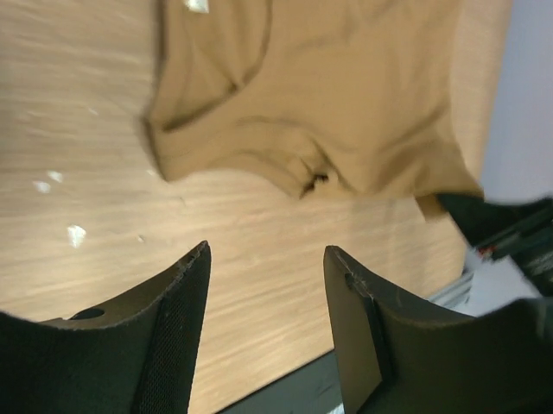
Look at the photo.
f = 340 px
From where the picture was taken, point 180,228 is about 0.300 metres away.
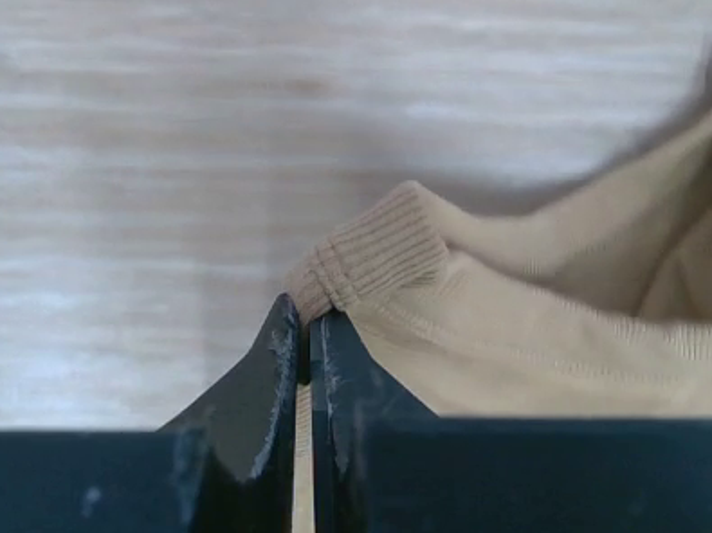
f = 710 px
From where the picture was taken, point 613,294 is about 0.235 metres away.
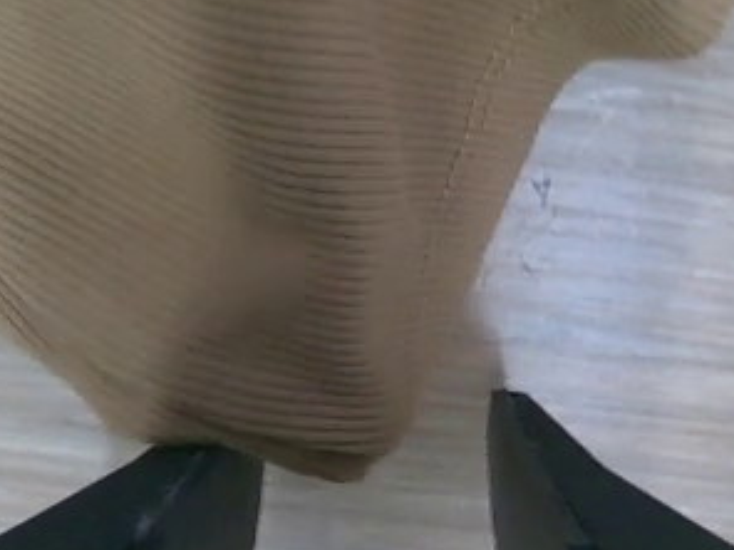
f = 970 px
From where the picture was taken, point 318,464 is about 0.140 metres away.
